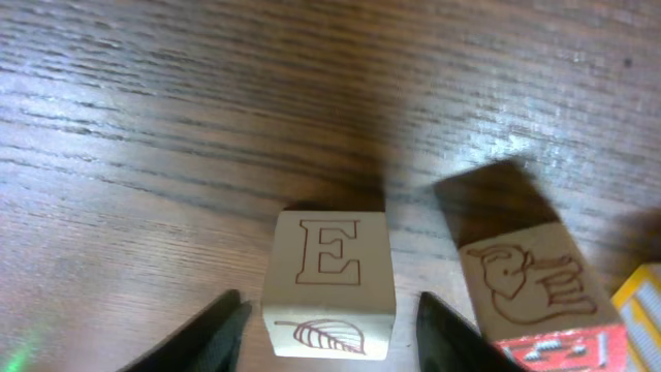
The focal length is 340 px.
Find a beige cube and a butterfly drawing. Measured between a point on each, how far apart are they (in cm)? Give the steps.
Beige cube: pixel (328, 306), depth ≈ 7.2 cm
Butterfly drawing: pixel (324, 334), depth ≈ 7.7 cm
Difference across the image ≈ 0.8 cm
Depth difference = 7.7 − 7.2 = 0.5 cm
Total distance = √(difference across the image² + depth difference²) = √(0.8² + 0.5²) = 0.9 cm
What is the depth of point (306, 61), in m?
0.069
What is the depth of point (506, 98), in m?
0.072
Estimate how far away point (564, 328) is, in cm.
7.5
